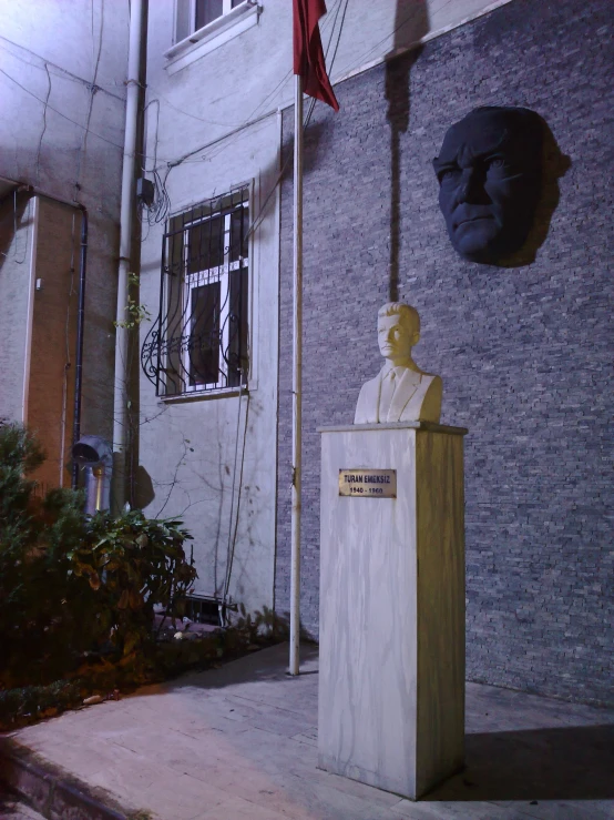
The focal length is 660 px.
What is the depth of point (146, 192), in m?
7.410
